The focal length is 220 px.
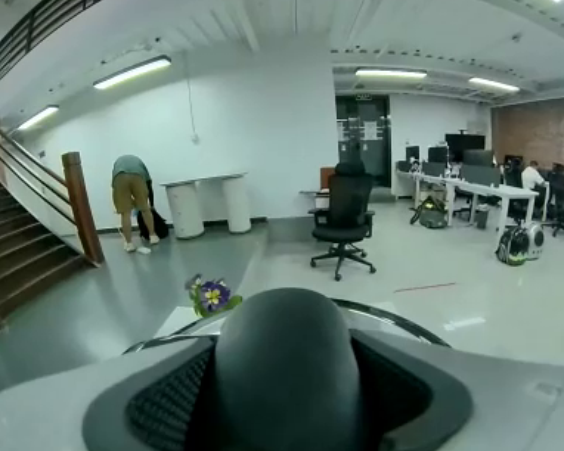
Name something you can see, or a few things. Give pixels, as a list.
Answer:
- black knob (290, 388)

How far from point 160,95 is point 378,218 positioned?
4.106m

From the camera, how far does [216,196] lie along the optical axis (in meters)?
3.141

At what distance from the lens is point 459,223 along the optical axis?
129.31 inches

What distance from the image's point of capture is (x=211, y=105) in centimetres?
274.5

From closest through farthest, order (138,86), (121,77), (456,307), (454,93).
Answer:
(456,307) → (121,77) → (138,86) → (454,93)

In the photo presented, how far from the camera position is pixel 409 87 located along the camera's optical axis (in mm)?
4154

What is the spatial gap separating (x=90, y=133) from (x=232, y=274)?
11.632 ft

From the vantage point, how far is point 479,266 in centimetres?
196.7

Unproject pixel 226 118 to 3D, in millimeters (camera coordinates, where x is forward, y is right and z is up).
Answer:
(2796, -738, 1453)

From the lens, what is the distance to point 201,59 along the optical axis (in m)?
2.551

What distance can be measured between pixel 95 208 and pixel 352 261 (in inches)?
165.42

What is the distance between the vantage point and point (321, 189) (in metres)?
3.032

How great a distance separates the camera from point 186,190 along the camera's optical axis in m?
2.645

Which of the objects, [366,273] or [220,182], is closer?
[366,273]

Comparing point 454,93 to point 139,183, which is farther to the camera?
point 454,93

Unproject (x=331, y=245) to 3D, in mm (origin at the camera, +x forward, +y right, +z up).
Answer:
(2831, 638, -256)

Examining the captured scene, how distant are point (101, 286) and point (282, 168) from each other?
2496mm
